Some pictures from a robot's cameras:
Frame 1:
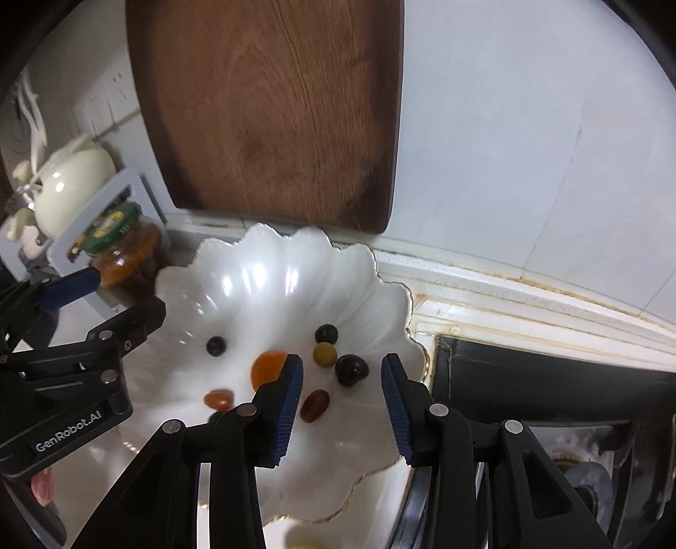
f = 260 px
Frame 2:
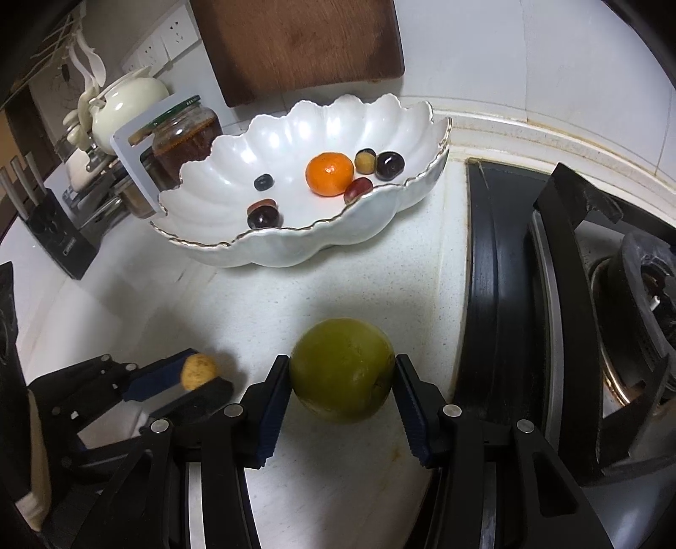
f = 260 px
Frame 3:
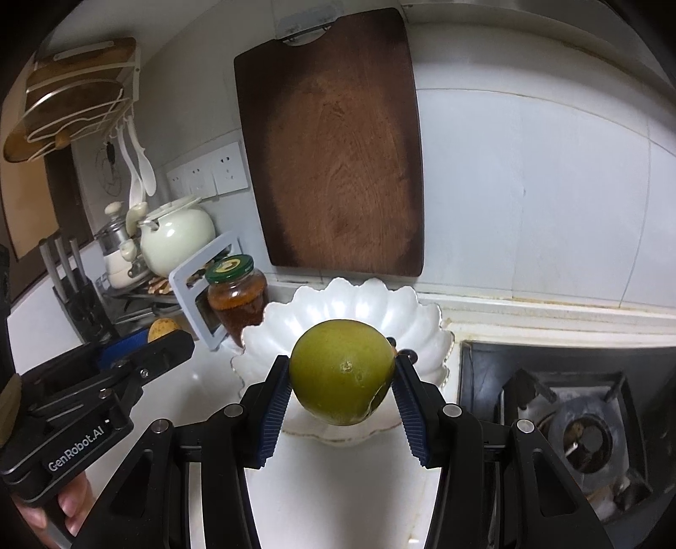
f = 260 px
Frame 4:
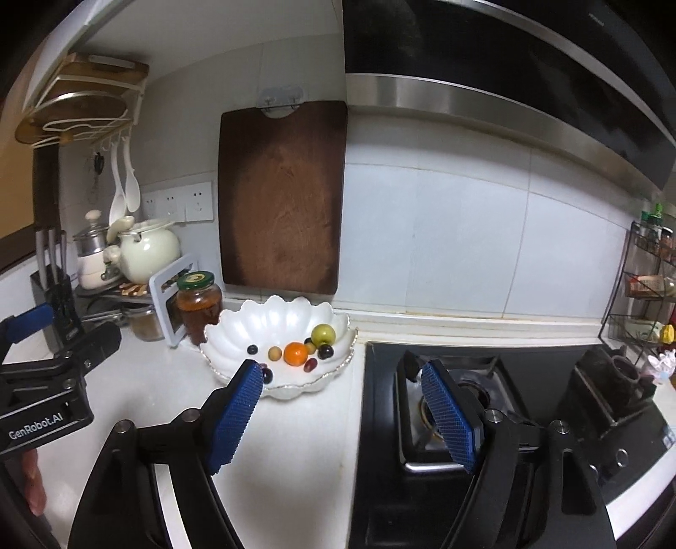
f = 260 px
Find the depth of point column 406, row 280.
I'd say 551 millimetres.
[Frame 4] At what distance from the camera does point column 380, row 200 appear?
It's roughly 488 millimetres from the lens.
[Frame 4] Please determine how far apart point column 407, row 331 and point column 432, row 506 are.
About 399 millimetres.
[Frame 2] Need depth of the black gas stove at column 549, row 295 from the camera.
About 126 millimetres from the camera.
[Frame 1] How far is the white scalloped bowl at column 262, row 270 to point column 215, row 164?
About 129 millimetres, straight-line.
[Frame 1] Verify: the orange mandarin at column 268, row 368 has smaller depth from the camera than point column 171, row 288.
Yes.
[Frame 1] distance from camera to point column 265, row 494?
Approximately 147 millimetres.
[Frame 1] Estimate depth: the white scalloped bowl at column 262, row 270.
Approximately 286 millimetres.
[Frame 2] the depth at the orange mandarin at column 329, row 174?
Depth: 213 millimetres.
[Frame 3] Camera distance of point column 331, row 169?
Looks like 333 millimetres.
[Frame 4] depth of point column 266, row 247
Roughly 522 millimetres from the viewpoint.
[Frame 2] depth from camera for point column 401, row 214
The depth is 211 millimetres.
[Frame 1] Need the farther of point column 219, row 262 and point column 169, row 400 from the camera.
It would be point column 219, row 262.
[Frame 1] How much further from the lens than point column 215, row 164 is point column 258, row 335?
Point column 258, row 335 sits 53 millimetres further back.
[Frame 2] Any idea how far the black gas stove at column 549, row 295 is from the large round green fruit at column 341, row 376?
138 millimetres
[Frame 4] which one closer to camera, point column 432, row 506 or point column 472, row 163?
Point column 432, row 506 sits closer.
